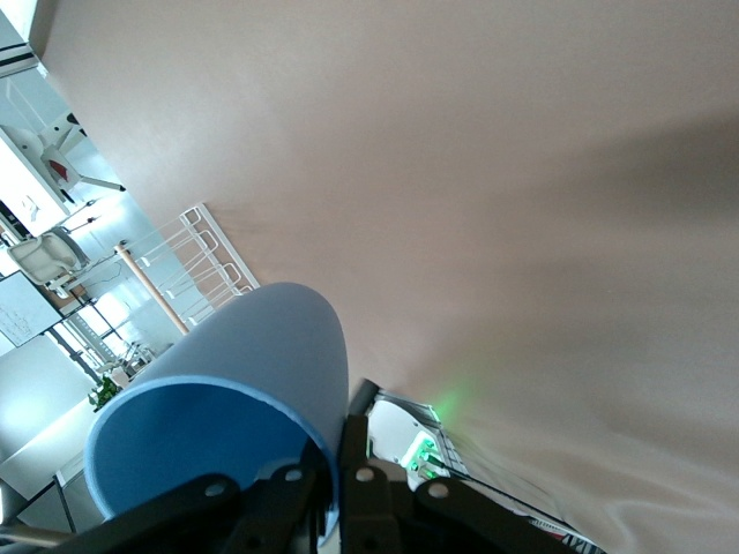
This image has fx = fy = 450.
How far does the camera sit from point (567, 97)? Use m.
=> Roughly 0.352 m from the viewpoint.
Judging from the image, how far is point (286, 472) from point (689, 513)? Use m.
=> About 0.648 m, straight-line.
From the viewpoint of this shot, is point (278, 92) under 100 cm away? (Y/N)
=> Y
